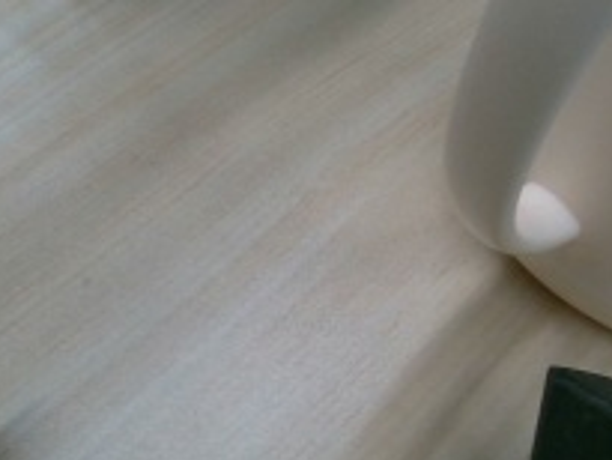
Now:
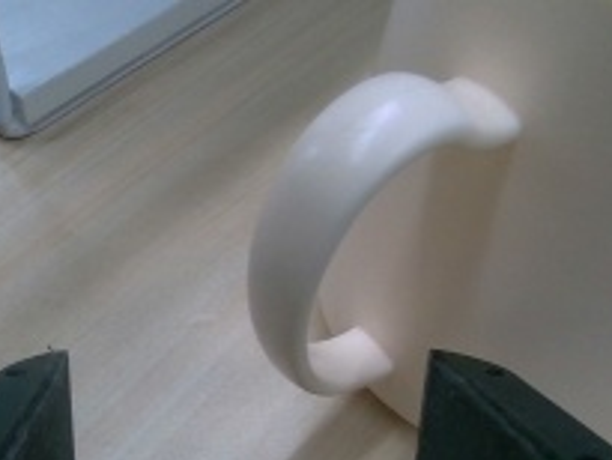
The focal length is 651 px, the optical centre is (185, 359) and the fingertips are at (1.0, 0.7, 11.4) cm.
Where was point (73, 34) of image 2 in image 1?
out of view
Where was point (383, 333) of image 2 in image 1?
[572, 193]
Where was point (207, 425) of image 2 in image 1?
[326, 304]
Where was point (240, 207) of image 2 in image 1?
[362, 65]
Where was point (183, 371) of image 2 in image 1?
[298, 242]
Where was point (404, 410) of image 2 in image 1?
[571, 295]
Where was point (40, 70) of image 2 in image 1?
out of view
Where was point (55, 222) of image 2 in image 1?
[144, 73]
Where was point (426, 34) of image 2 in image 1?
out of view
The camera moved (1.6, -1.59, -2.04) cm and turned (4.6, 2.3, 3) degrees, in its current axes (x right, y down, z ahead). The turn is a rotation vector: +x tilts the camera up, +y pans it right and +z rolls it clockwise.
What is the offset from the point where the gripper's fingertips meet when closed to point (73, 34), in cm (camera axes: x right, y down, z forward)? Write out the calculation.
Same point in image 1: out of view, so can't triangulate
Depth by eye ≈ 19.2 cm
Right of the camera ≈ -3.4 cm
Down from the camera ≈ -9.7 cm
Offset = (right, down, depth) - fingertips = (-3.4, -9.7, 19.2) - (1.0, 0.7, 11.4) = (-4.4, -10.4, 7.8) cm
Between the fingers? no
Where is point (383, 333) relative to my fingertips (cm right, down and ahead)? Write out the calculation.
Same point in image 1: (572, 193)
Lens distortion: small
With the camera's turn undone = (572, 193) rotated by (-4.6, -2.3, -3) degrees = (524, 232)
Shift in x = 524 - 383 = 141 px
Pixels from centre = 524 - 185 = 339 px
Depth = (focal length · move right - pixels from centre · move ahead) / shift = (651 · 1.6 - 339 · (-2.04)) / 141 = (1041.6 - (-691.56)) / 141 = 1733.16 / 141 = 12.3 cm
Right of the camera = (x - centre x) · depth / focal length = (383 - 185) · 12.3 / 651 = 3.7 cm
Down from the camera = (y - centre y) · depth / focal length = (333 - 359) · 12.3 / 651 = -0.5 cm
Offset = (right, down, depth) - fingertips = (3.7, -0.5, 12.3) - (1.0, 0.7, 11.4) = (2.7, -1.2, 0.9) cm
Between the fingers? maybe
